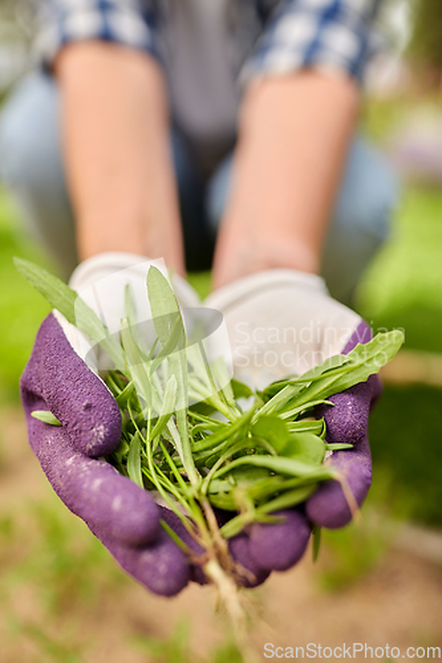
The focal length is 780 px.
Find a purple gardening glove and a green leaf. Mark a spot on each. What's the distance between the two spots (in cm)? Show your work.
Purple gardening glove: pixel (98, 431), depth ≈ 40.3 cm
Green leaf: pixel (174, 360), depth ≈ 43.5 cm
Offset across the image ≈ 5.2 cm
Depth offset = 43.5 − 40.3 = 3.2 cm
Straight-line distance = √(offset across the image² + depth offset²) = √(5.2² + 3.2²) = 6.1 cm
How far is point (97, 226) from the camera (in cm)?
62.4
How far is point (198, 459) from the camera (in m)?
0.42
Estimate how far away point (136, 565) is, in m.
0.39
